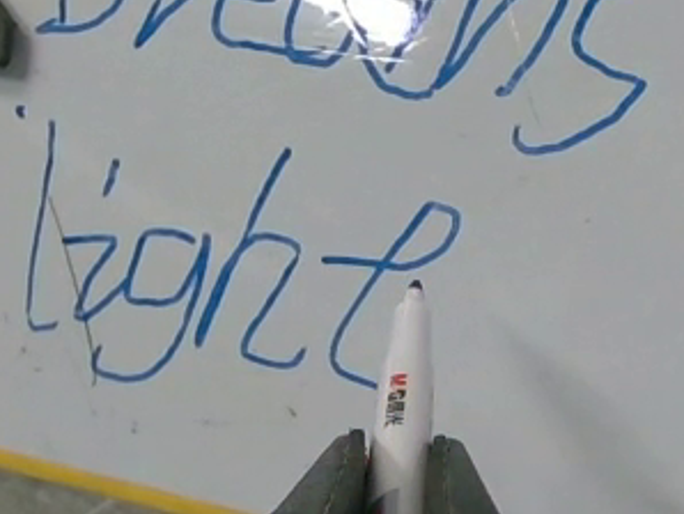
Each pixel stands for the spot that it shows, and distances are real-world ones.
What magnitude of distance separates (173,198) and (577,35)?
11.7 centimetres

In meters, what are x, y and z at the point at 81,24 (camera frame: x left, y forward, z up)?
(0.072, 0.266, 0.064)

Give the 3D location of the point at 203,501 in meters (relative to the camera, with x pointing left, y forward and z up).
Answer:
(0.040, 0.259, -0.070)

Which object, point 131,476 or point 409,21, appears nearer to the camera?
point 409,21

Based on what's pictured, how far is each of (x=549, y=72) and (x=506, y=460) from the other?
0.100 meters

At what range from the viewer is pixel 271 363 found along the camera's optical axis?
0.824 feet

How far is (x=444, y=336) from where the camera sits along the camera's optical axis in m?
0.235

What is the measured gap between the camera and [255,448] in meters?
0.253

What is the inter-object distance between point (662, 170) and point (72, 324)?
170 millimetres

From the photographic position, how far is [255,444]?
0.253 metres

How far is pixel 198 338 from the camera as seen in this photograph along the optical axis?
0.258 meters

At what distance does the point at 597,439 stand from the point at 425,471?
0.355ft

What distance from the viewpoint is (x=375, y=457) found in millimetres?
138

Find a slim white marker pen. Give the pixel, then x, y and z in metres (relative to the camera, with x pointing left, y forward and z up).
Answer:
(405, 365), at (-0.012, 0.162, -0.020)

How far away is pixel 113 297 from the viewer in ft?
0.871

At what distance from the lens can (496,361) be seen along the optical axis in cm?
23.1

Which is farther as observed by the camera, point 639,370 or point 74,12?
point 74,12

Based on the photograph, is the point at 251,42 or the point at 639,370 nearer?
the point at 639,370
